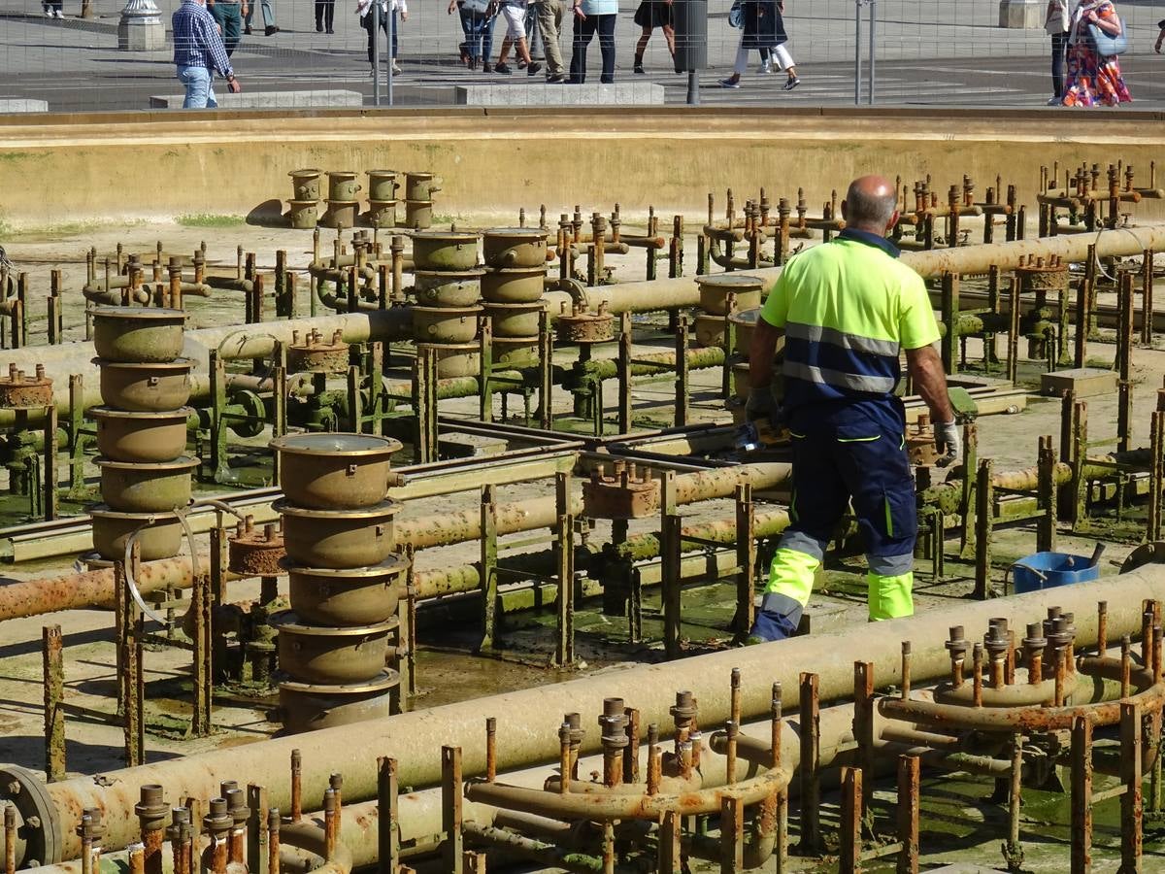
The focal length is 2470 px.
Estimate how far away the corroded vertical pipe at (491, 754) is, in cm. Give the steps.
Opposite edges: (491, 717), (491, 782)
Actual size: about 20.6 cm
Apparent size = 782 - 717 = 65 px
Distance = focal length * actual size / apparent size = 2470 * 20.6 / 65 = 782.8 cm
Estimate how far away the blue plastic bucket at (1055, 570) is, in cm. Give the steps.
Opposite edges: (1012, 580), (1099, 565)
Actual size: about 39.5 cm
Apparent size = sqrt((1099 - 1012)^2 + (580 - 565)^2) = 88 px
Distance = focal length * actual size / apparent size = 2470 * 39.5 / 88 = 1108.7 cm
